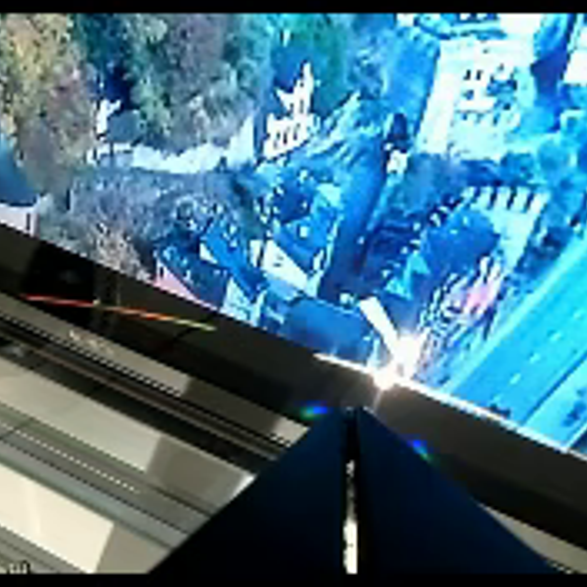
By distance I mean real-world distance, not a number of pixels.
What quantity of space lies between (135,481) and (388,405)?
11.2 cm

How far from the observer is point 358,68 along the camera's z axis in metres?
0.22

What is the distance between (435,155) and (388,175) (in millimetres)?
14

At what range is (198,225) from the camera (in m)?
0.25

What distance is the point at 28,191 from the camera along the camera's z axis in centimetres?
27.0

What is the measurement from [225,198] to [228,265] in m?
0.02

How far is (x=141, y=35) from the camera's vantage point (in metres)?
0.24

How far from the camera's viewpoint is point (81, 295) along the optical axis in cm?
27.8

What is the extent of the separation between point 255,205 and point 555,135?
0.09 m

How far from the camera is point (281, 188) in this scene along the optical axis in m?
0.24

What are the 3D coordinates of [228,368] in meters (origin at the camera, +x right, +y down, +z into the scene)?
(-0.023, 0.026, 0.268)

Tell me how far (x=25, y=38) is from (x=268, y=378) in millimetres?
138

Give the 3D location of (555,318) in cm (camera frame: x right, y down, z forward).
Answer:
(7.6, 0.7, 22.5)

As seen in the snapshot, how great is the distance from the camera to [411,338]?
0.24 meters

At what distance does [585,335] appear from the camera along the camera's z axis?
0.22 m

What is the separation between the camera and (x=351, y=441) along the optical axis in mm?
147

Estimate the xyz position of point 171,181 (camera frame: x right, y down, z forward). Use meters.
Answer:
(-0.040, -0.036, 0.250)
